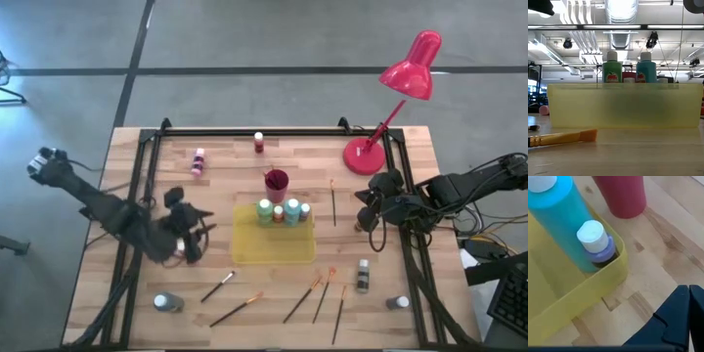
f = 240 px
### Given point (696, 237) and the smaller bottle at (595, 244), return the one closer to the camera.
smaller bottle at (595, 244)

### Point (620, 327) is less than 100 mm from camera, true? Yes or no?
no

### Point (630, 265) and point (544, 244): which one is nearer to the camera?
point (630, 265)

